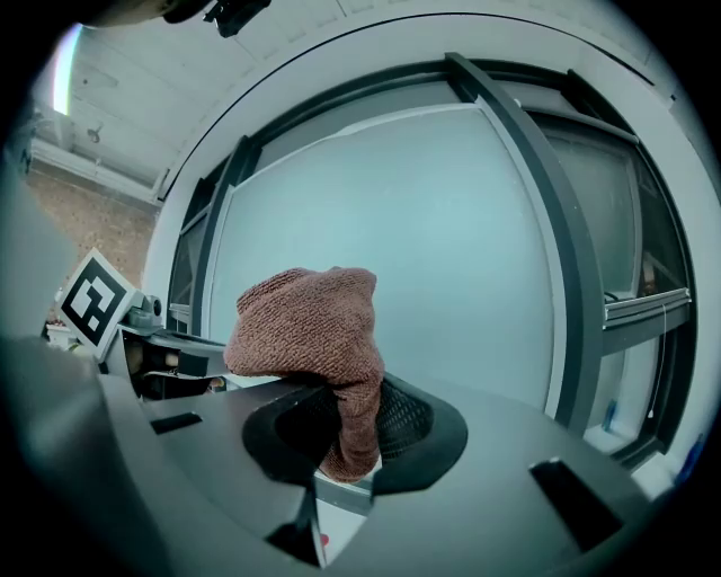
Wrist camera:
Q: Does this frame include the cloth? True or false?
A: True.
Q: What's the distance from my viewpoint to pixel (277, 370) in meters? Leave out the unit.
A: 0.06
